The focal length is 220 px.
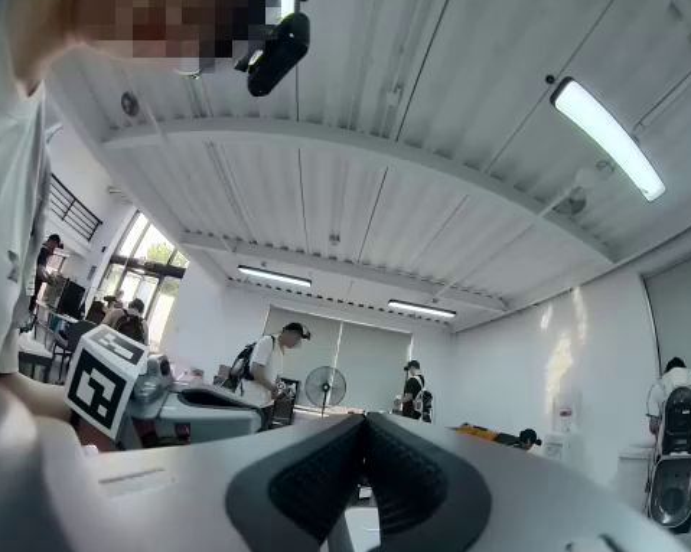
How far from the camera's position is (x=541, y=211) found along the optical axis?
126.2cm

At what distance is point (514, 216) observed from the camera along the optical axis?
1612mm

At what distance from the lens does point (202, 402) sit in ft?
0.682

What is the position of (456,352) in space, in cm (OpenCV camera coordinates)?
(248.7, 168.0, 429.5)

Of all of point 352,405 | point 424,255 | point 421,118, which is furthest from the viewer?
point 352,405

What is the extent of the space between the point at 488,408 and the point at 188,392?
14.036 ft

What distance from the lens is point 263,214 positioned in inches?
95.87

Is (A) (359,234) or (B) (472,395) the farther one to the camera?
(B) (472,395)

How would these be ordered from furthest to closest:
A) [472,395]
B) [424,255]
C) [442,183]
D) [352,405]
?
1. [352,405]
2. [472,395]
3. [424,255]
4. [442,183]

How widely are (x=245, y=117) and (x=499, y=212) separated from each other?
7.062ft

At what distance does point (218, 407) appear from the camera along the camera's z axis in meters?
0.193

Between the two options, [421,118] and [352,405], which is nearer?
[421,118]

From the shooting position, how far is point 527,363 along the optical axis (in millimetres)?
2377

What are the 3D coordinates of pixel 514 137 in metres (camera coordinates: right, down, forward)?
(1.048, -0.938, 1.071)

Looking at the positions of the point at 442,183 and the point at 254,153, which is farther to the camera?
the point at 254,153

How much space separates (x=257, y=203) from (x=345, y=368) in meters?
3.473

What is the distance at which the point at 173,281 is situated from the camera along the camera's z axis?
192.39 inches

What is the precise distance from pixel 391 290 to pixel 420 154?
252.9cm

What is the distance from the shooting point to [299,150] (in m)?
1.624

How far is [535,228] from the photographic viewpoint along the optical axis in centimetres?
161.8

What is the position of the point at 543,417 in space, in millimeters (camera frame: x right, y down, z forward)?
(2552, 1765, 1787)

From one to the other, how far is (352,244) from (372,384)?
3079mm

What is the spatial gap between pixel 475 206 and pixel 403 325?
11.259 ft
